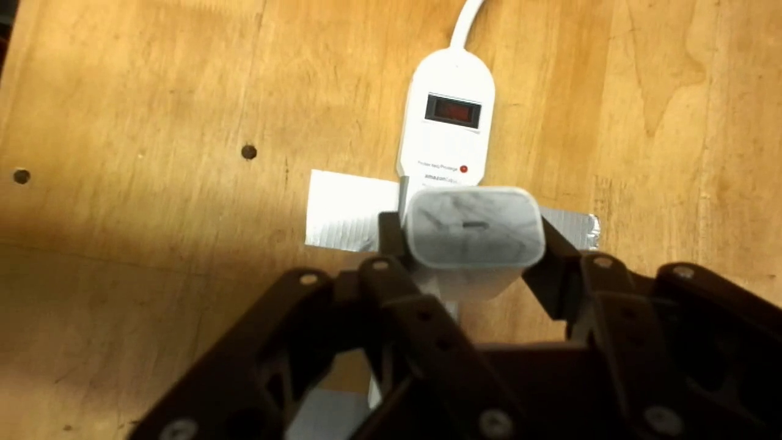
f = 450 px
(1) Would you say the white charger block @ (473, 225) is wider than 80 millimeters?
Solution: No.
(2) What distance is the white charger block @ (473, 225) from the camera at?
Solution: 143 millimeters.
